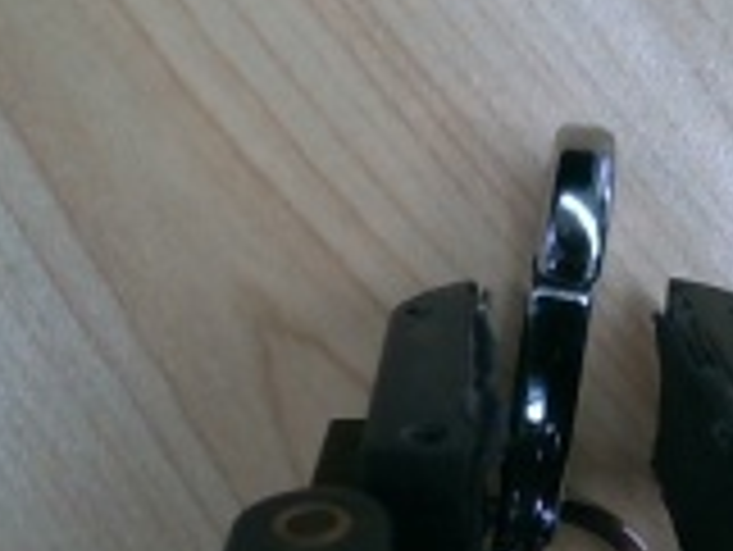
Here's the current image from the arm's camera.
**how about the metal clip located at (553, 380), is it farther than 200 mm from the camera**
No.

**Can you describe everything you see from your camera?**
Two dark jaws reach in from the bottom and right edges, with a shiny, dark-looking metal clip between them. A thin curved ring shows near the clip's lower end. Behind them is a pale surface with diagonal wood grain, and the picture is rather blurry.

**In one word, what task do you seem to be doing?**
Grasping

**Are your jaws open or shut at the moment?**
Open, with gaps

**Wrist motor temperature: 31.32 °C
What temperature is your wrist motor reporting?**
My wrist motor is reporting 31.32 °C.

